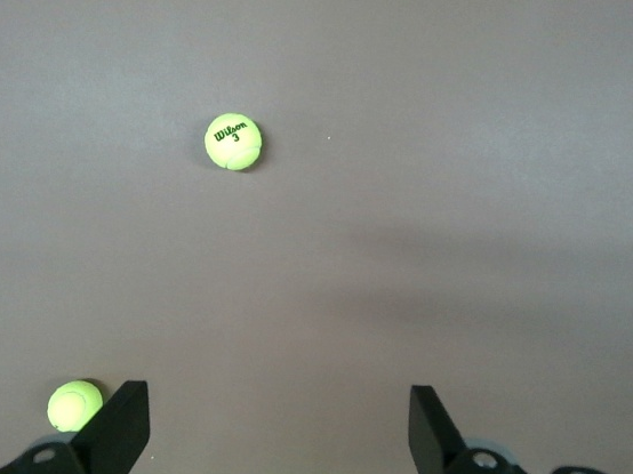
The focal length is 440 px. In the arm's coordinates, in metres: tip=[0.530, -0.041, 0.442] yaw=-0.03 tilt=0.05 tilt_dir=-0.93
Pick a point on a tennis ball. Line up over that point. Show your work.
Tennis ball: at (233, 141)
Where the gripper would land: (289, 246)
Error right in the image: about -0.063 m
Error up in the image: about 0.136 m
Image right, in the arm's axes = (cos(yaw), sin(yaw)) = (cos(-0.03), sin(-0.03)) = (1.000, -0.030)
Image up, in the arm's axes = (-sin(yaw), cos(yaw)) = (0.030, 1.000)
Move = error right * image right + error up * image up = -0.063 * (1.000, -0.030) + 0.136 * (0.030, 1.000) = (-0.059, 0.138) m
New position = tip + move = (0.530, -0.041) + (-0.059, 0.138) = (0.471, 0.097) m
Distance to move = sqrt((-0.059)^2 + 0.138^2) = 0.150 m
Already lined up (within 0.02 m)? 0.150 >= 0.02, so no
